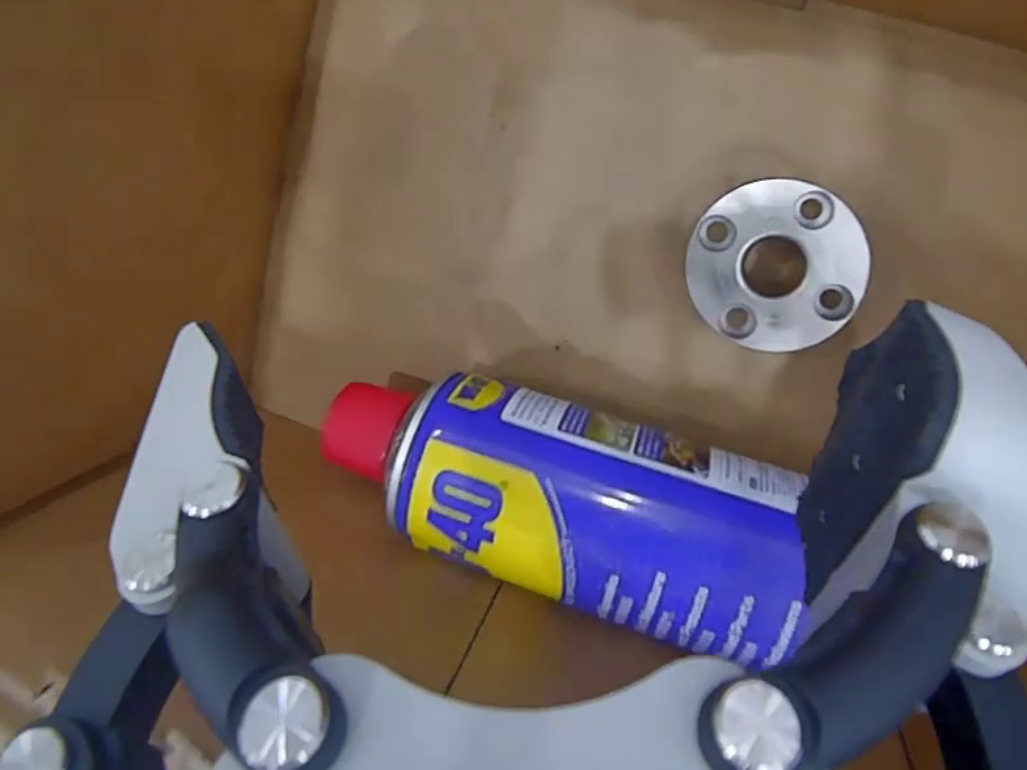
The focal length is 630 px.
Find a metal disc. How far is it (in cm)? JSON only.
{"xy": [777, 259], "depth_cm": 19.8}
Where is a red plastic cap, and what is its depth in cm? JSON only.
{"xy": [364, 418], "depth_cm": 21.9}
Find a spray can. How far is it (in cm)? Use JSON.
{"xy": [672, 537], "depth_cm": 18.0}
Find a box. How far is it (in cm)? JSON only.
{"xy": [353, 0], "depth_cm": 23.5}
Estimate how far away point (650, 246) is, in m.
0.225
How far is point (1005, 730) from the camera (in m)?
0.070
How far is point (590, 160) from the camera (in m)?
0.225
